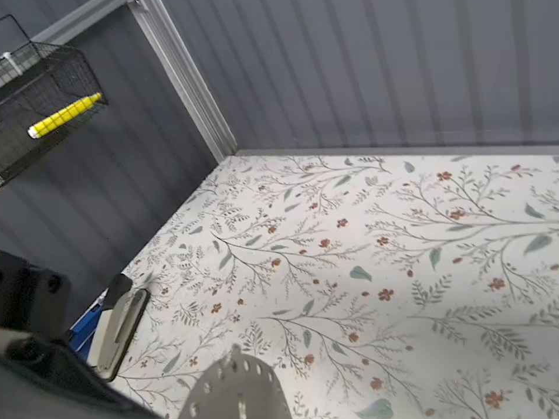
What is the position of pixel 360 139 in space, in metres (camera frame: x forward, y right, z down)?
(0.726, 0.140, -0.116)

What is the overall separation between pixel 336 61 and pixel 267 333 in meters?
0.41

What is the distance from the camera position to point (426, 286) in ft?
1.45

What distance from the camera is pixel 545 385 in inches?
13.03

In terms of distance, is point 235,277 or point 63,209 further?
point 63,209

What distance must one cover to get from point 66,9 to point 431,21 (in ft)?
1.99

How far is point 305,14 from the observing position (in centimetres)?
61.9

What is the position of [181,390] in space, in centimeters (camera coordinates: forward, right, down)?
(47.4, -12.3, 21.1)

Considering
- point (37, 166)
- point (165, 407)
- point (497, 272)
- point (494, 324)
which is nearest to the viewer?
point (494, 324)

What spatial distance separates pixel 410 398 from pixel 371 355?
5.6cm

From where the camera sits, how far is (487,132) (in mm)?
584

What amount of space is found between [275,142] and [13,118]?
0.49 meters

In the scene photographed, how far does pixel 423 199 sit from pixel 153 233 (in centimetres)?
55.8

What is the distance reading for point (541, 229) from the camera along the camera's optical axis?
437 millimetres

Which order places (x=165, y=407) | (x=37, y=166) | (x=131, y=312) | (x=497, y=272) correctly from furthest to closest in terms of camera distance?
1. (x=37, y=166)
2. (x=131, y=312)
3. (x=165, y=407)
4. (x=497, y=272)

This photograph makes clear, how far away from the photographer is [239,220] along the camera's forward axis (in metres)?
0.70

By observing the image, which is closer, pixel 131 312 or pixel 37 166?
pixel 131 312

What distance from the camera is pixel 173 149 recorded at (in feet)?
2.85

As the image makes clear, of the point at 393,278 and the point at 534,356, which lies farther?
the point at 393,278

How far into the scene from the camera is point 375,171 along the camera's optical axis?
0.63m

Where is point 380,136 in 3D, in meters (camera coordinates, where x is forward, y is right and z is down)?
(0.695, 0.169, -0.116)

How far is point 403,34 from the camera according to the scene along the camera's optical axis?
55.6 centimetres

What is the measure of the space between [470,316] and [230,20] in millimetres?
586
